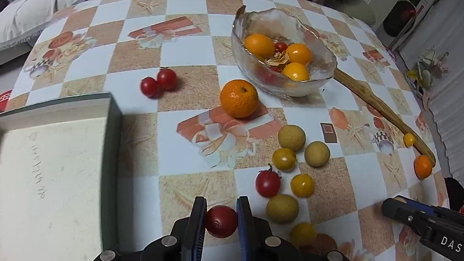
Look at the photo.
Suppose you skip the red cherry tomato at (221, 221) except when it is nearer the camera than the long wooden stick at (380, 110). Do you skip the red cherry tomato at (221, 221)? -> no
If a flashlight at the red cherry tomato at (221, 221) were aimed straight at the long wooden stick at (380, 110), which way across the photo would its beam point, right or left? -> right
Suppose each object is pasted where the other one was. Is the long wooden stick at (380, 110) now to the right or left of the red cherry tomato at (221, 221)? -> left
If a depth map placed the red cherry tomato at (221, 221) at the distance where the long wooden stick at (380, 110) really is, would the mapped distance for the red cherry tomato at (221, 221) be too low or too high? -> too high
A scan reads the image's pixels row by row starting from the top. Which does it reach first, the shallow box lid at (115, 123) or the red cherry tomato at (221, 221)? -> the shallow box lid
A caption banner slides in from one edge of the photo. From which edge, top or bottom, must it come to cover the red cherry tomato at (221, 221) before the shallow box lid at (115, 123)? -> bottom
